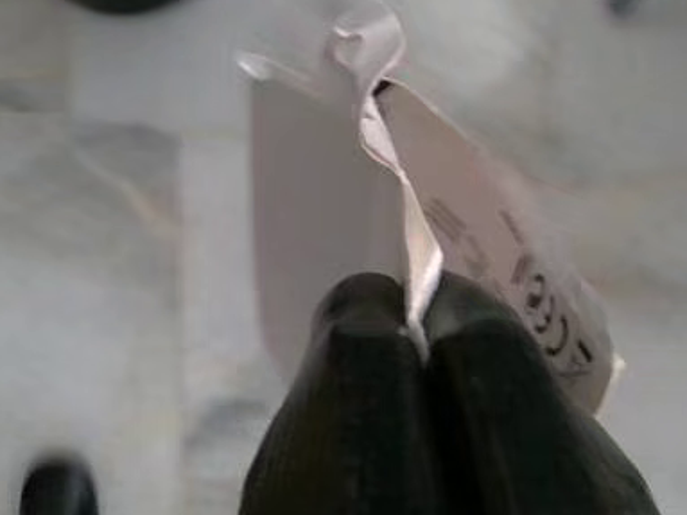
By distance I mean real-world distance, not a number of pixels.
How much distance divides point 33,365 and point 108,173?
8.80 inches

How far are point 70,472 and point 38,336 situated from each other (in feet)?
0.526

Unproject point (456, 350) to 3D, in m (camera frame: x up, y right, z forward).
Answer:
(-0.009, 0.010, 0.070)

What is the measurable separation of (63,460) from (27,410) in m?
0.066

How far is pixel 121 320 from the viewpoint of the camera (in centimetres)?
74.7

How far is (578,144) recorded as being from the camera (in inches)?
33.07

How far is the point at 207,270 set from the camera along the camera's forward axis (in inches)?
29.96

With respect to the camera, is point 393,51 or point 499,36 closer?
point 393,51

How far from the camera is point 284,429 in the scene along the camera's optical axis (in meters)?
0.066

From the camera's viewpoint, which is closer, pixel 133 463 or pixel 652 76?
pixel 133 463

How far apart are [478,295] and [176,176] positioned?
751 mm

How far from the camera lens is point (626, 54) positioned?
86.6 centimetres

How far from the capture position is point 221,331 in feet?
2.436

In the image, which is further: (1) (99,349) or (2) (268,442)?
(1) (99,349)

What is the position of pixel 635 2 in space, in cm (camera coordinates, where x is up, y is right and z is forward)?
(29.7, 33.9, 87.7)

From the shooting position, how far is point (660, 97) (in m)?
0.863

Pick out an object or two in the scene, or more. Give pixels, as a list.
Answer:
- crumpled paper wrapper (438, 234)

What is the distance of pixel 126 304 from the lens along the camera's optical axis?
75.3 cm
